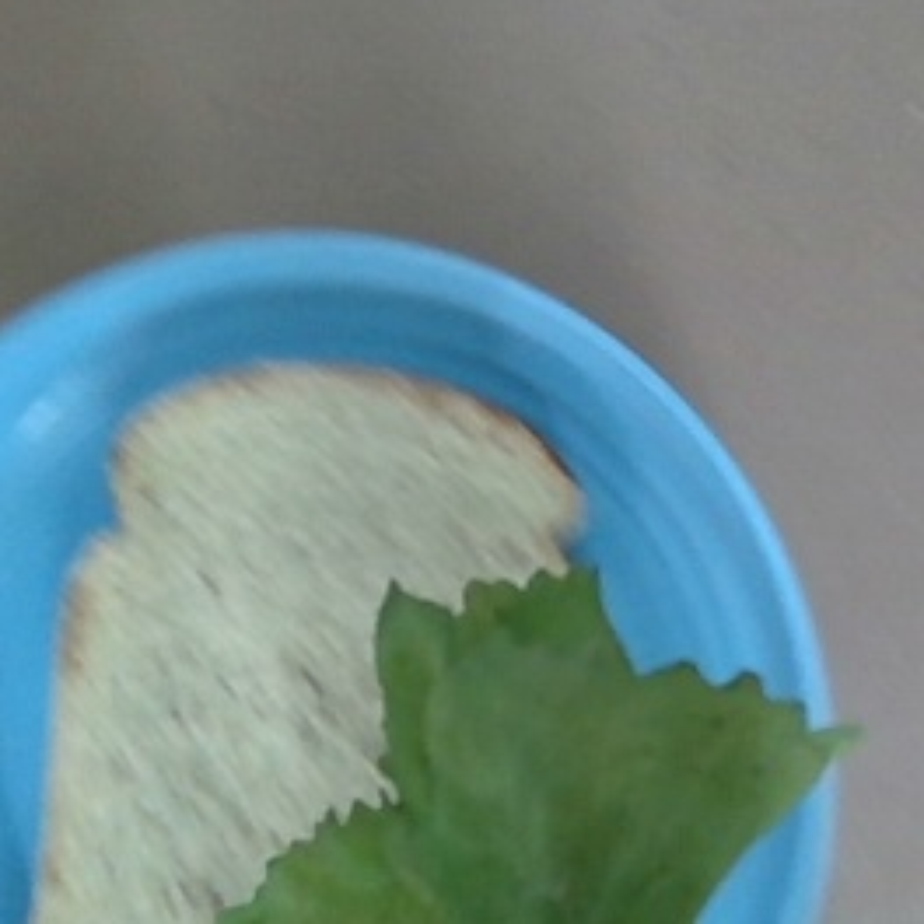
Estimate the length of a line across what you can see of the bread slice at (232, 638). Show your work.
Actual size ≈ 12.3 cm
Edge pixels: (36, 893), (430, 384)
Apparent size = √((430 − 36)² + (893 − 384)²) = 644 px
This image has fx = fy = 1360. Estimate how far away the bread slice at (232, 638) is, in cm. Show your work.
Distance from the camera = focal length × actual size ÷ apparent size = 1360 × 12.3 ÷ 644 = 26.0 cm
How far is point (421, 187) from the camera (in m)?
0.278
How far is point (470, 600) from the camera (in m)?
0.169
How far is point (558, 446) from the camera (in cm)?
25.6
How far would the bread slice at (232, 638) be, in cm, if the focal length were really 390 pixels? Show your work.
Distance from the camera = focal length × actual size ÷ apparent size = 390 × 12.3 ÷ 644 = 7.4 cm
